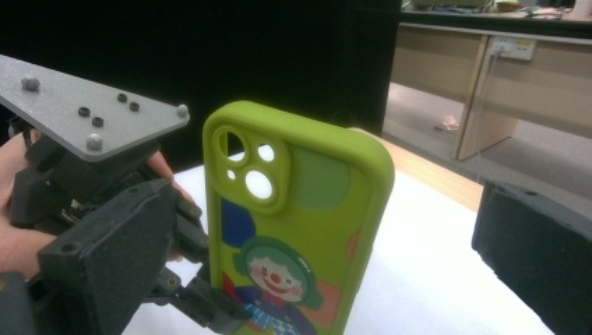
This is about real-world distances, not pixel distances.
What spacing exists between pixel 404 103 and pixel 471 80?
1.040m

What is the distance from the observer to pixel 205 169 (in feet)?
0.417

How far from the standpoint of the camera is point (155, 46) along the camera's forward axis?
95.7 centimetres

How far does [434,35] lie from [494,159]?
78.4 cm

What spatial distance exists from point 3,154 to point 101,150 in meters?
0.062

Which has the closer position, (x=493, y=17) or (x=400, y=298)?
(x=400, y=298)

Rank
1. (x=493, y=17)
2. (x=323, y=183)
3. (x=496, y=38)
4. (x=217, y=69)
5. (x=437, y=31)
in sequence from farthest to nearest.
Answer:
(x=437, y=31) → (x=496, y=38) → (x=217, y=69) → (x=493, y=17) → (x=323, y=183)

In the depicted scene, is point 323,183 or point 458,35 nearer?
point 323,183

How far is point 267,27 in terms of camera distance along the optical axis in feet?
3.995

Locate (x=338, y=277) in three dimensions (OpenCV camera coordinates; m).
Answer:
(0.017, 0.044, 0.121)

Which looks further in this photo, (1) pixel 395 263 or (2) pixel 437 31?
(2) pixel 437 31

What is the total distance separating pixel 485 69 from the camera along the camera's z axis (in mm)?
1458

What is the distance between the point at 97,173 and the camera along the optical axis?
14.6 cm

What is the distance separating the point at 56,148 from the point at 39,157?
0.011m

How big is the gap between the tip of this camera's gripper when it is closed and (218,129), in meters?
0.043

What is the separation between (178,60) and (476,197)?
97.0 cm

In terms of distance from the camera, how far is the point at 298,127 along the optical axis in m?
0.102

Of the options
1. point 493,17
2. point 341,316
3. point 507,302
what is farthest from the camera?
point 493,17

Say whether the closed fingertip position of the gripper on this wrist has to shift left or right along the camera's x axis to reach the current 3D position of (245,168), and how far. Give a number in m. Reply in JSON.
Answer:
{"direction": "left", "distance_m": 0.028}

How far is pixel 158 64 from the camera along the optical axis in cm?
98.3

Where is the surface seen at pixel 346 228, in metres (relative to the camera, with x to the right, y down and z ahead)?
(0.018, 0.022, 0.109)

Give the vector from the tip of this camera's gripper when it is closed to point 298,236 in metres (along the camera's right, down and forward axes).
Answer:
(-0.008, 0.021, 0.009)

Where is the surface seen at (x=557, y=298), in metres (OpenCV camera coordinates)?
(0.057, 0.028, 0.066)

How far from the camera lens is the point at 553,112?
1.307 m

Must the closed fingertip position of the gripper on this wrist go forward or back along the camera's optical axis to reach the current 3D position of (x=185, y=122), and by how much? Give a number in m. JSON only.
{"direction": "forward", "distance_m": 0.050}

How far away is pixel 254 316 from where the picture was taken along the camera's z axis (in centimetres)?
16.1

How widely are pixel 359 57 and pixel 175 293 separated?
1457 millimetres
